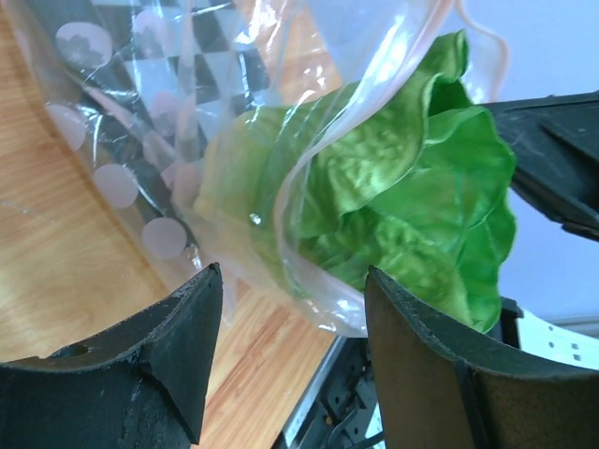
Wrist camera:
- How far is the spot at <32, 243> from me, looking through this camera?
- 216 millimeters
- How far is the spot at <529, 322> from me, looking through this camera?
- 363 millimeters
- How far is the spot at <306, 123> from me, looking through this camera?
- 147 millimeters
- How far is the spot at <415, 340> from me, looking through this camera?
- 88 millimeters
